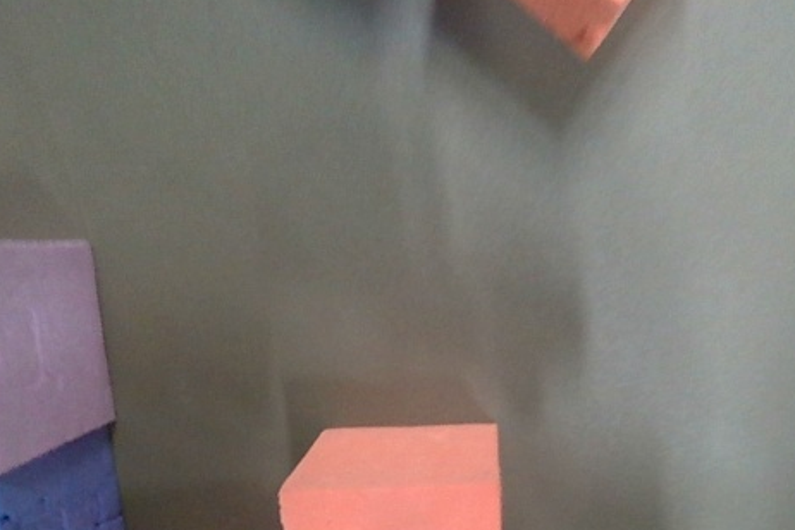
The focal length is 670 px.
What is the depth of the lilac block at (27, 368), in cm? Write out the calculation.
Actual size ≈ 6.4 cm
Opposite edges: (27, 241), (27, 462)
Size in the image = 462 - 241 = 221 px
Distance from the camera = focal length · actual size / size in the image = 670 · 6.4 / 221 = 19.4 cm
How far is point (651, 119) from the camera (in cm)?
22.1
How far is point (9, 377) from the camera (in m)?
0.185
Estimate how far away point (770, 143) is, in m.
0.223
